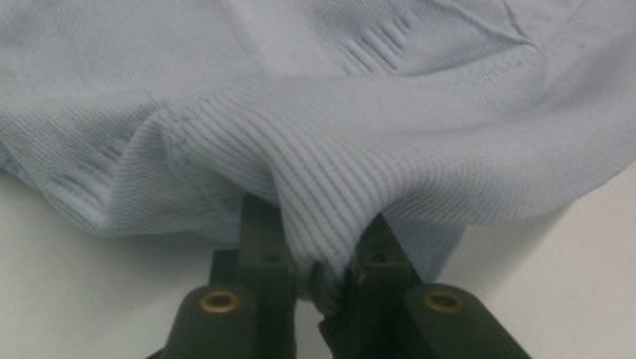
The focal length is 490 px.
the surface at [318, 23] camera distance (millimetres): 179
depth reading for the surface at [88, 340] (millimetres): 121
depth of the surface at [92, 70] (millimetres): 129
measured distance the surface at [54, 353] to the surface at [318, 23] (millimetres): 137
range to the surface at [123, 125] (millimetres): 108
